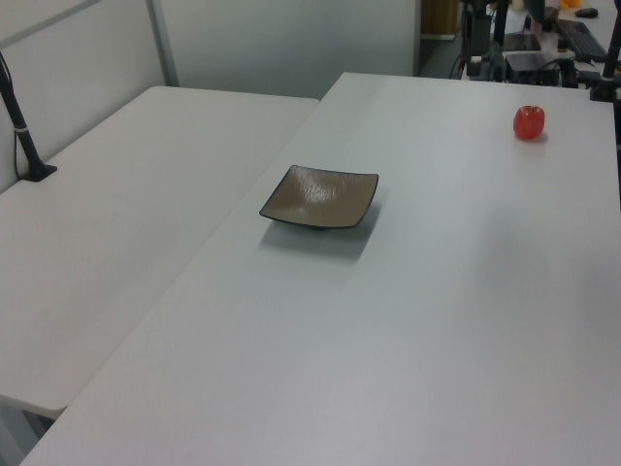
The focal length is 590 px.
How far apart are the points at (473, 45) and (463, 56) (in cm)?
12.9
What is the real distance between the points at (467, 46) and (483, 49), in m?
0.12
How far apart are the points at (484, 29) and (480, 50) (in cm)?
3.4
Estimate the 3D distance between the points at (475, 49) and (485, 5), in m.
0.07
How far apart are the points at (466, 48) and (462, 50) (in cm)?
0.8
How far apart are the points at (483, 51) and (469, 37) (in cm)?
4.1
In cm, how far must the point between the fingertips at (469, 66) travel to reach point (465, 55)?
4.4
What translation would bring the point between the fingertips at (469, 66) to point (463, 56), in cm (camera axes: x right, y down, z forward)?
-0.2, -2.8, 3.4
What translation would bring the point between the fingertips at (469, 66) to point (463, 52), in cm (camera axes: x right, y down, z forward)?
-0.3, -3.4, 3.0
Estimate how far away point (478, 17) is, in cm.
95.4
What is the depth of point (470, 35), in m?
1.00
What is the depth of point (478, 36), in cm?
96.4
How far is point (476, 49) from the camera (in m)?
0.98
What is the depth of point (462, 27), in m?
1.05
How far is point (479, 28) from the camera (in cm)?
96.0
